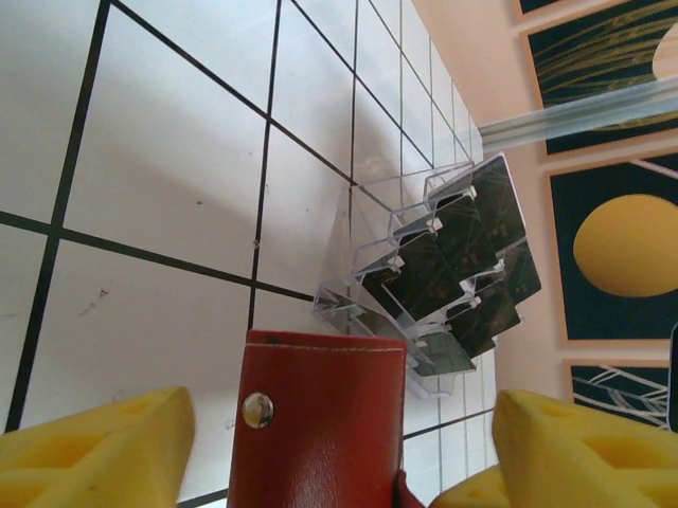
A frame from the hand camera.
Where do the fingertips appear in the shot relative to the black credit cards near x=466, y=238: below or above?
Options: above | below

below

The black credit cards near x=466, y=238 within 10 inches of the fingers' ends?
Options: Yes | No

Yes

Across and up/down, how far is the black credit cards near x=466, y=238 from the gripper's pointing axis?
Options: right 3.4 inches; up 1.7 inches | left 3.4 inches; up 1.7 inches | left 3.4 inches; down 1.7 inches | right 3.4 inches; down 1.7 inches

right 3.4 inches; down 1.7 inches

